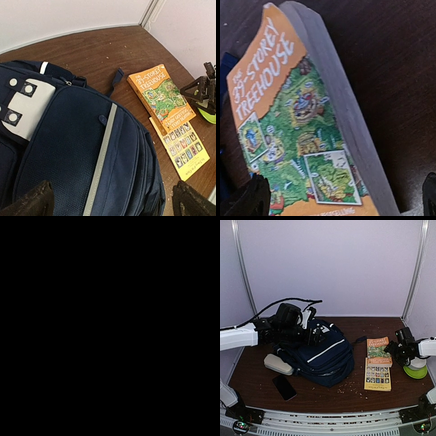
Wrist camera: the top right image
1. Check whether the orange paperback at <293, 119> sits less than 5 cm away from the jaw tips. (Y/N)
N
